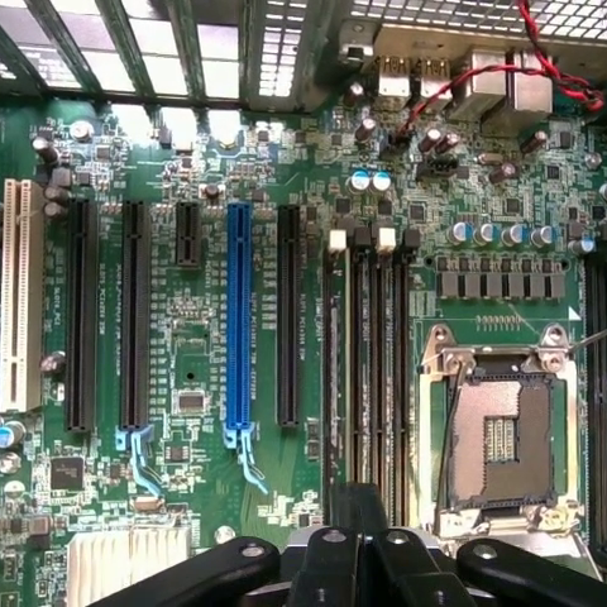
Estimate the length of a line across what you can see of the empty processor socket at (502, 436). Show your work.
Actual span ≈ 5.6 cm
Opposite edges: (502, 380), (502, 506)
Span in pixels = 506 - 380 = 126 px
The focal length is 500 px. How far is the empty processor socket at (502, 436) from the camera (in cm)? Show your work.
Depth = focal length · actual span / span in pixels = 500 · 5.6 / 126 = 22.2 cm
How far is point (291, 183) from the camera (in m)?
0.213
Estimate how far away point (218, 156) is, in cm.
20.9
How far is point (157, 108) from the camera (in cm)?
20.6
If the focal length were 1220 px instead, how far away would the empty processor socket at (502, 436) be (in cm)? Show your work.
Depth = focal length · actual span / span in pixels = 1220 · 5.6 / 126 = 54.2 cm
